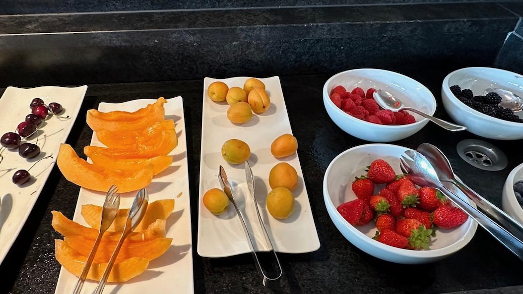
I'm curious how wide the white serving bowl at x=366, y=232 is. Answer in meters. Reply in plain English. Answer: To fit around the white serving bowl at x=366, y=232, the fingers should spread 0.202 m.
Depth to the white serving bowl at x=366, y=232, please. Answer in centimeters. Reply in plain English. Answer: From the viewpoint of this photo, the white serving bowl at x=366, y=232 is 60.9 cm away.
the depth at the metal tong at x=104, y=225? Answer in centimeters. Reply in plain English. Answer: The metal tong at x=104, y=225 lies at roughly 56.4 cm from the camera.
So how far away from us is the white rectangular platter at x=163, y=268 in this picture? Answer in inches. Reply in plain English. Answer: From the viewpoint of this photo, the white rectangular platter at x=163, y=268 is 21.9 in away.
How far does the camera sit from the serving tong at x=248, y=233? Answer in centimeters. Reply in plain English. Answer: The serving tong at x=248, y=233 sits 58.4 cm from the camera.
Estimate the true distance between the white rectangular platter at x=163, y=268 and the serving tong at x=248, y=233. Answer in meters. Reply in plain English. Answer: The serving tong at x=248, y=233 lies at a distance from the white rectangular platter at x=163, y=268 of about 0.117 m.
